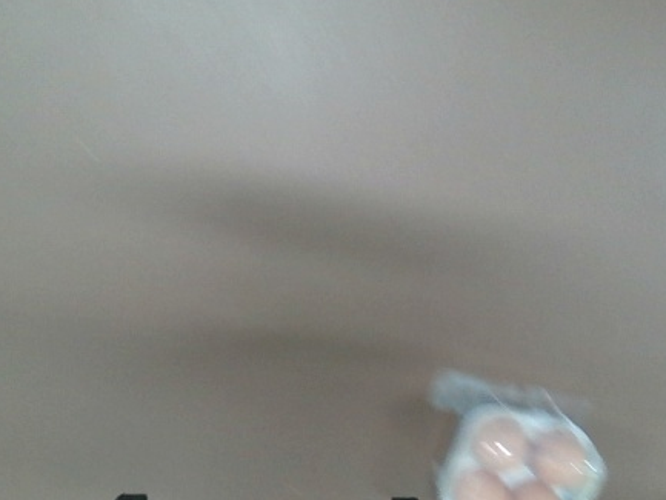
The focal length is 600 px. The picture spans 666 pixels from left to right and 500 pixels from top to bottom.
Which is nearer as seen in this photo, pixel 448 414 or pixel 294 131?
pixel 294 131

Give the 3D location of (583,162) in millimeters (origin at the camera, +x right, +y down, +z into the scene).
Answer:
(179, -62, 439)

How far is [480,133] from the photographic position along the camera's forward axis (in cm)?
42.8

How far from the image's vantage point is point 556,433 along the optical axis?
453 millimetres

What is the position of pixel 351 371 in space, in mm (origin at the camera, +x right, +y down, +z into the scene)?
(14, 96, 466)

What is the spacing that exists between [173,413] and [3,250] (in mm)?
176

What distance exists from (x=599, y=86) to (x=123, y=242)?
351 millimetres

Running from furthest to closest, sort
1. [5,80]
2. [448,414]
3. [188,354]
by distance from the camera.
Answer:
[448,414], [188,354], [5,80]

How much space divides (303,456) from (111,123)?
29.6cm

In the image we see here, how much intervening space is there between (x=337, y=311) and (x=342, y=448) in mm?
121

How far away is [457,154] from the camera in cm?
43.1

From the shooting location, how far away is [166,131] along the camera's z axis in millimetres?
411

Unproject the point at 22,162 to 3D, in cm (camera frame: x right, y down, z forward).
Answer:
(-21.5, -6.1, 40.8)

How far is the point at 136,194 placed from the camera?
0.420 m

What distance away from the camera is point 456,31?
41.0cm

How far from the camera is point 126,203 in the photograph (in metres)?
0.421

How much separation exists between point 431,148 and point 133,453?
334 millimetres

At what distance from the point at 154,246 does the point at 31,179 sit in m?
0.096

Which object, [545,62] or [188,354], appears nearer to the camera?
[545,62]

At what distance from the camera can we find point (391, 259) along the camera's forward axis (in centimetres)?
44.6

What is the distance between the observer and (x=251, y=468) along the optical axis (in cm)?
48.1

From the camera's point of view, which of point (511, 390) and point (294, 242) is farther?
point (511, 390)

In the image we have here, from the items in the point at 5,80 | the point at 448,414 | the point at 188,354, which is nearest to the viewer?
the point at 5,80
